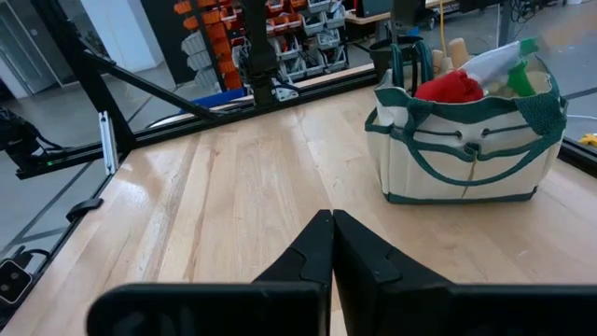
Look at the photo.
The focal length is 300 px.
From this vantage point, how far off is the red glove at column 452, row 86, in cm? 28.1
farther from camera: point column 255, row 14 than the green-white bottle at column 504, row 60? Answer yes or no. Yes.
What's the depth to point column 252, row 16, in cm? 60.6
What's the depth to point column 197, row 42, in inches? 103.0
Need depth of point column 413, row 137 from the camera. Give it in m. 0.305
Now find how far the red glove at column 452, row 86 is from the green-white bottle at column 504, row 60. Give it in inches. 2.7
